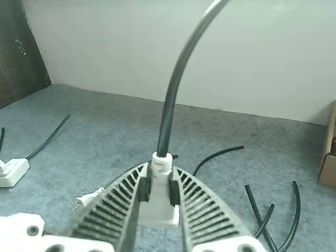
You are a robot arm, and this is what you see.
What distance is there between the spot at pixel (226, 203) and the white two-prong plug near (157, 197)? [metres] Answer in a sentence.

It comes to 0.204 m.

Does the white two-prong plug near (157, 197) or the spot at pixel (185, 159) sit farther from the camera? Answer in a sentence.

My answer is the spot at pixel (185, 159).

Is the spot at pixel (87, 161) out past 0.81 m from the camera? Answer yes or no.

No

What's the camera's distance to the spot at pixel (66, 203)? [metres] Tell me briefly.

Close to 0.324 m.

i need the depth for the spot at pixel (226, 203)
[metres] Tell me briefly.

Approximately 0.298 m.

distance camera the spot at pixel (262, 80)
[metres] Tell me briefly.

0.425 m.

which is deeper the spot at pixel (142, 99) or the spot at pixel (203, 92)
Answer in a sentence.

The spot at pixel (142, 99) is farther.

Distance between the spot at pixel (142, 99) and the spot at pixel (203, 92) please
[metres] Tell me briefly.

Approximately 0.158 m.

